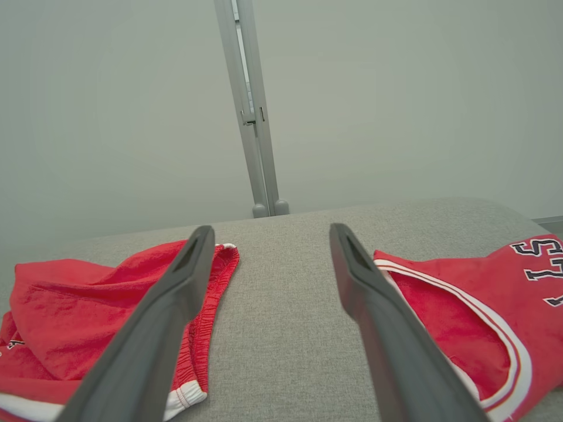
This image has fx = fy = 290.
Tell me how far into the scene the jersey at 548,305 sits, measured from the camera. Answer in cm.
Around 26.6 cm.
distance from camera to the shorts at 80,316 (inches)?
Maybe 10.8 in.
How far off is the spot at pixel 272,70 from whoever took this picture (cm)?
Somewhere near 67.6 cm.
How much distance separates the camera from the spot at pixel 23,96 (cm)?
Its depth is about 66.2 cm.
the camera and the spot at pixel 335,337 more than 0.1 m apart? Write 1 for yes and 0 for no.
1
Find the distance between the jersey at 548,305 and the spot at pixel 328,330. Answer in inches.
Roughly 7.8 in.
